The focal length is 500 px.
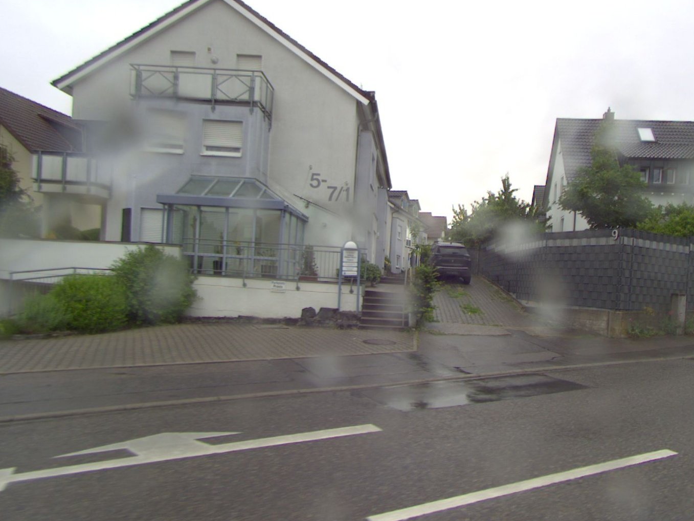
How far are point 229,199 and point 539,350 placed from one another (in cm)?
954

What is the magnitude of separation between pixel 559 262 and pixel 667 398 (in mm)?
8014

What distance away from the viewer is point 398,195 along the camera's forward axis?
49277 millimetres

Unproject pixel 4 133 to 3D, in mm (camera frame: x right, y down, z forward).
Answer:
(-18092, -6417, 29078)

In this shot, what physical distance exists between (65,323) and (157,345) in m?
3.59

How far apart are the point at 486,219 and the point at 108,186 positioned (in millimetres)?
16431

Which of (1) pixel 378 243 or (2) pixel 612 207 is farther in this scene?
(1) pixel 378 243

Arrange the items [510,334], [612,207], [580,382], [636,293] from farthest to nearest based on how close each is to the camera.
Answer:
[612,207] → [636,293] → [510,334] → [580,382]

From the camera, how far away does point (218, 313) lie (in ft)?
47.5

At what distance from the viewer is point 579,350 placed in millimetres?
10183

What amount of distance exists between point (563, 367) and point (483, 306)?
705cm

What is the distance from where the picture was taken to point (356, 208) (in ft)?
61.4

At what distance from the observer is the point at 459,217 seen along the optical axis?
35703 millimetres

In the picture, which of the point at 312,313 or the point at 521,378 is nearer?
the point at 521,378

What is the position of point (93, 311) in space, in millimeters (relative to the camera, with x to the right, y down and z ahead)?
(-5755, 1141, 12133)

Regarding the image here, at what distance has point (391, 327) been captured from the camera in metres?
12.4

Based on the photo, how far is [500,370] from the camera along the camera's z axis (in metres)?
8.09

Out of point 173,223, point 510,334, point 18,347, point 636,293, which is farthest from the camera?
point 173,223

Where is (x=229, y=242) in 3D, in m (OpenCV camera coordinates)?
(-3.78, -0.54, 16.95)

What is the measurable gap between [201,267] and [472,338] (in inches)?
386

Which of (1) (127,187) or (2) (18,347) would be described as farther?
(1) (127,187)

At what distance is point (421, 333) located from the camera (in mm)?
12012

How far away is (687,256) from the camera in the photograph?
1365 centimetres
